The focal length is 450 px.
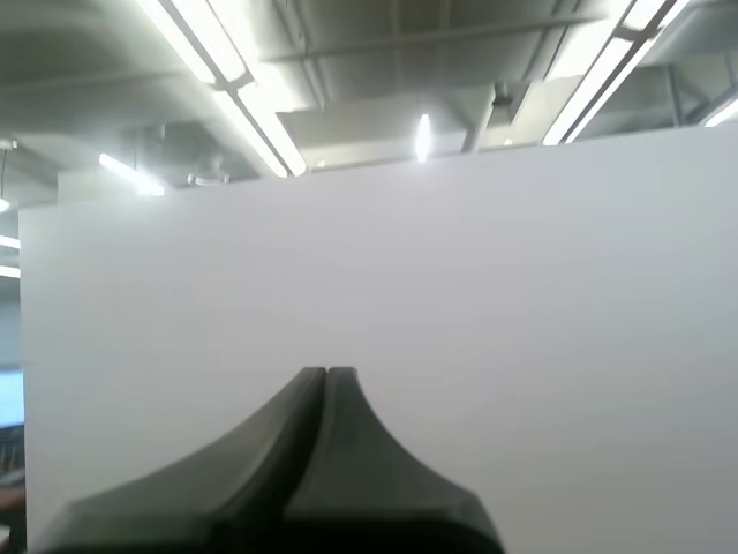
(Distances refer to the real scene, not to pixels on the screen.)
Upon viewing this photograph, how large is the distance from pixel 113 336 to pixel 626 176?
0.772m

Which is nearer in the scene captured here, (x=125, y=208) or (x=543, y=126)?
(x=125, y=208)

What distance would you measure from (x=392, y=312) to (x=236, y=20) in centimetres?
201.2

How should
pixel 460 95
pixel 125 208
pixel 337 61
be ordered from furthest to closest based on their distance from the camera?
1. pixel 460 95
2. pixel 337 61
3. pixel 125 208

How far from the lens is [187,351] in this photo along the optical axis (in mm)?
646

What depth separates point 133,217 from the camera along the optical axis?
27.40 inches

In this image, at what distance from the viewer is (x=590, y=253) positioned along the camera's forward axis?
59.4cm

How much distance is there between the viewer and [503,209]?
24.39 inches

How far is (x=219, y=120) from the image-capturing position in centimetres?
280.5

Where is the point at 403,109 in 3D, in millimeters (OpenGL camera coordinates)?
(173, 1118, -3004)

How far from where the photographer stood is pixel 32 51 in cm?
211.4

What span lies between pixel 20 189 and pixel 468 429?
3830 millimetres

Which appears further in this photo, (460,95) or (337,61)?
(460,95)

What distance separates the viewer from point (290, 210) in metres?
0.658

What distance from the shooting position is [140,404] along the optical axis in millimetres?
642

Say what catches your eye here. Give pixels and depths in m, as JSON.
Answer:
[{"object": "plain white panel", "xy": [461, 290], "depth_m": 0.608}]

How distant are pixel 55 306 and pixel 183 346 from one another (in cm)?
22.8

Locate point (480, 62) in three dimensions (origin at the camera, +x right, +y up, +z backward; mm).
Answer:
(560, 1156, -2421)
